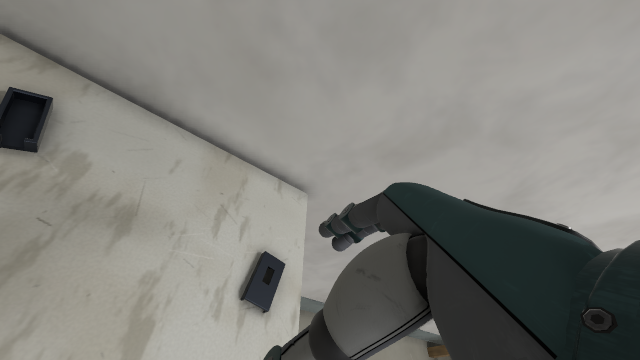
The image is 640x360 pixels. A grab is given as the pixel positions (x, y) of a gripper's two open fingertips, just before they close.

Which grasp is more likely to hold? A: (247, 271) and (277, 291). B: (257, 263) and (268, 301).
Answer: A

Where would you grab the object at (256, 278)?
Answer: [[245, 270], [280, 291]]

